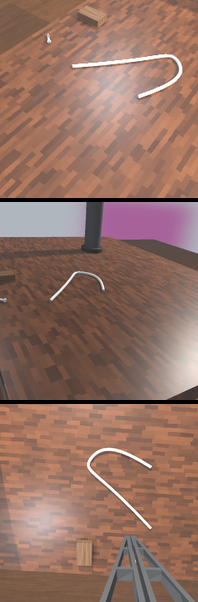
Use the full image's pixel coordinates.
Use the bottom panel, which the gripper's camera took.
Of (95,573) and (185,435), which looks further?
(95,573)

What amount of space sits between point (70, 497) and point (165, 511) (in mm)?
241

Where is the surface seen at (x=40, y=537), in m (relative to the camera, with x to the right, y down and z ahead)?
(-0.150, 0.088, 0.450)

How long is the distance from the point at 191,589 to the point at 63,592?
1077 millimetres

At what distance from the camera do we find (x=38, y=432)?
16.01 inches

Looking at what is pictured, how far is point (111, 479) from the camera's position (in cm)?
41.3

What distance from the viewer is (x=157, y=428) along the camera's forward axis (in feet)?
1.270

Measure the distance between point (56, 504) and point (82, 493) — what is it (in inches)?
2.92

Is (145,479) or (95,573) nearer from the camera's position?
(145,479)

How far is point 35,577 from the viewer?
4.737 ft

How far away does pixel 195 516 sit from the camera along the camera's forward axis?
1.363ft

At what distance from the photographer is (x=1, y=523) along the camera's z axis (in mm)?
450

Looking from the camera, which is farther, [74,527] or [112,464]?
[74,527]

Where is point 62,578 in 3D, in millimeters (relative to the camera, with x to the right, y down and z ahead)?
(-298, 630, 1432)

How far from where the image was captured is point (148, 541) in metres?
0.434

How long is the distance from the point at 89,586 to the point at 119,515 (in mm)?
1211

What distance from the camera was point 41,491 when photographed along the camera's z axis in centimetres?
43.0
